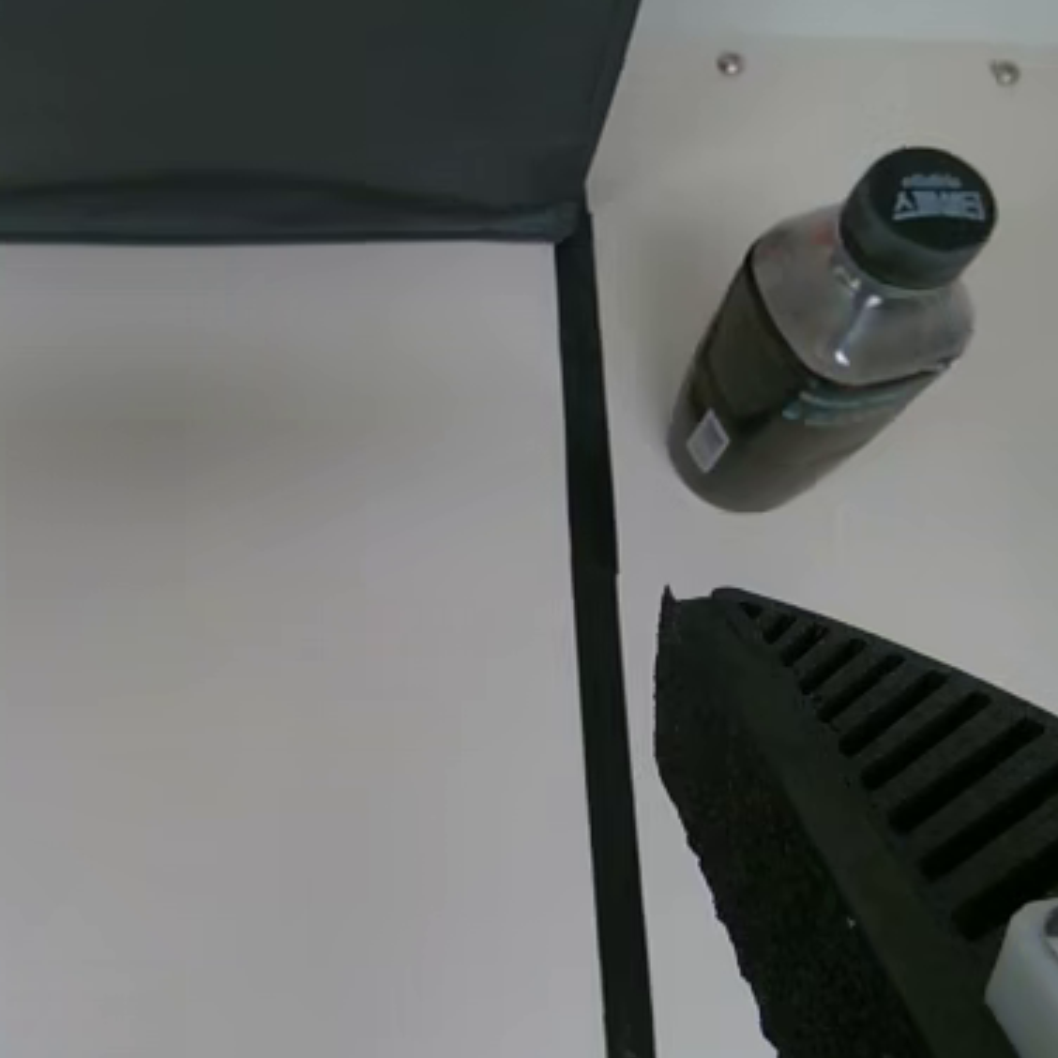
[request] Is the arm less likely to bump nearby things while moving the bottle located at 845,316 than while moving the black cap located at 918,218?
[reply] No.
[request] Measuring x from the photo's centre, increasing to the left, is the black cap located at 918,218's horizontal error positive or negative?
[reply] Negative.
